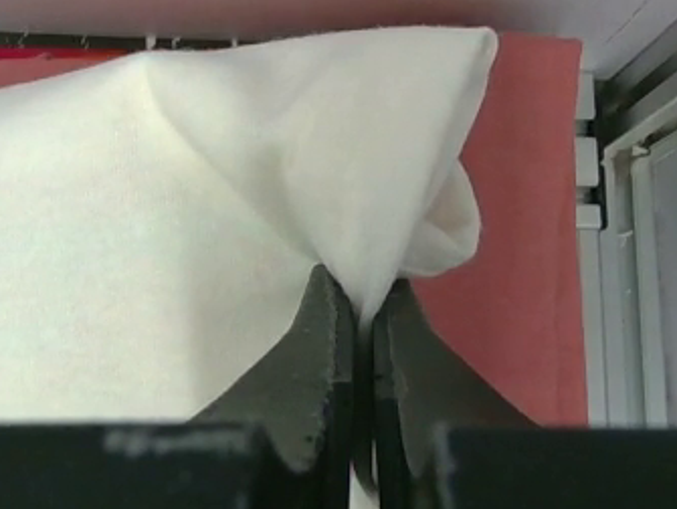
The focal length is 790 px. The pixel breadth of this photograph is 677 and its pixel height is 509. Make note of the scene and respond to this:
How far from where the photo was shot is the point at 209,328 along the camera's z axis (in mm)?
174

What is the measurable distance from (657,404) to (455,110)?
24.2 centimetres

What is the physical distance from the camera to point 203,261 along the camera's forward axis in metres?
0.173

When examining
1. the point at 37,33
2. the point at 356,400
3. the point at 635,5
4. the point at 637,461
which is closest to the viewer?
the point at 637,461

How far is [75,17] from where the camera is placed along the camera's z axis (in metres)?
0.296

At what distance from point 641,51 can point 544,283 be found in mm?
115

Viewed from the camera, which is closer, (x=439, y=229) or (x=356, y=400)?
(x=356, y=400)

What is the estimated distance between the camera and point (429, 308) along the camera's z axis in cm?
25.3

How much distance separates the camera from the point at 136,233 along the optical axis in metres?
0.178

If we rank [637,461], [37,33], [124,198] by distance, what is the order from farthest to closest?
[37,33] → [124,198] → [637,461]

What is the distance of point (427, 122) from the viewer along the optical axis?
129 mm

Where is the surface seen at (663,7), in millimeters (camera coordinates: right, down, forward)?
(115, -88, 268)

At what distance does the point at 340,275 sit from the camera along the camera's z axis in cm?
13.3

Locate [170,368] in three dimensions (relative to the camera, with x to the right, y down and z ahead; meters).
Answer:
(-0.037, 0.025, 0.180)

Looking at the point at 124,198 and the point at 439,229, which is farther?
the point at 124,198

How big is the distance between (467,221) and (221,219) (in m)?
0.054

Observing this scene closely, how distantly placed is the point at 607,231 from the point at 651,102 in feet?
0.201

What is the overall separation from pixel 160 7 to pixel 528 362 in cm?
18.1

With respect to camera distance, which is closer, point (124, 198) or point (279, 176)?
point (279, 176)

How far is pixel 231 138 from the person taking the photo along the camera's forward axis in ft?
0.512

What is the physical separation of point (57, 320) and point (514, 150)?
0.152 metres

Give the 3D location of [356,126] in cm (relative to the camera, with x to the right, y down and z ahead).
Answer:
(0.3, -2.2, 13.7)

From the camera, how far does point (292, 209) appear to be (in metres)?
0.149
